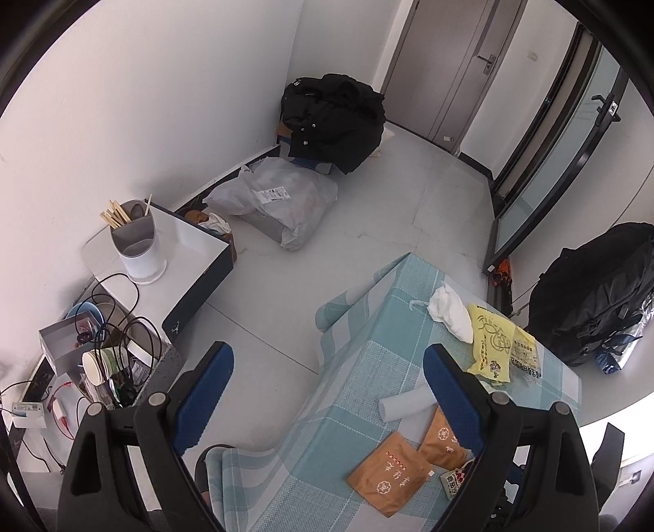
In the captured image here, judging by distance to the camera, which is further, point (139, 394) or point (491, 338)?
point (139, 394)

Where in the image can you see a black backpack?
[593, 295]

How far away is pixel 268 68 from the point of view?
66.2 cm

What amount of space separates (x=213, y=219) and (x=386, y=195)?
82.5cm

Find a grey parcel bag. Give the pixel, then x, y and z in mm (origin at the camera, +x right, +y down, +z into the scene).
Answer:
(278,197), at (-153, -261, 764)

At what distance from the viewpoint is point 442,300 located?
0.251 meters

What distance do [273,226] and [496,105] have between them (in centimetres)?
211.2

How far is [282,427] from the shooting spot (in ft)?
1.707

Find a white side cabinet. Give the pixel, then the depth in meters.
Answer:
(192,250), 0.597 meters

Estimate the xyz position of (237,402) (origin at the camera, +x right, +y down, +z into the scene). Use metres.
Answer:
(-0.214, 0.296, 0.527)

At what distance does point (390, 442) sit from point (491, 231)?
1.474 meters

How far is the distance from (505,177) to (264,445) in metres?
2.236

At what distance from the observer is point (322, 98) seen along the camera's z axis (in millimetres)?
766

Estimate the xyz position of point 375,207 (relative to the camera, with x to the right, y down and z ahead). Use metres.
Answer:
(0.213, -0.315, 1.068)

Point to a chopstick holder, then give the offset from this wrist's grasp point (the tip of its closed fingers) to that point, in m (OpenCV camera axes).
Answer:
[137, 242], offset (-0.419, -0.117, 0.309)

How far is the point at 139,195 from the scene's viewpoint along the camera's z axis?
546 millimetres

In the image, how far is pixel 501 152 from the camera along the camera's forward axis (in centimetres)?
161.8

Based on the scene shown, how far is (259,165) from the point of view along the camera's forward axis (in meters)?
0.861

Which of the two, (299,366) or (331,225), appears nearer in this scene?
(299,366)

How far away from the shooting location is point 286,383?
23.03 inches

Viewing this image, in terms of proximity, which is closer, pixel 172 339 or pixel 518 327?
pixel 518 327
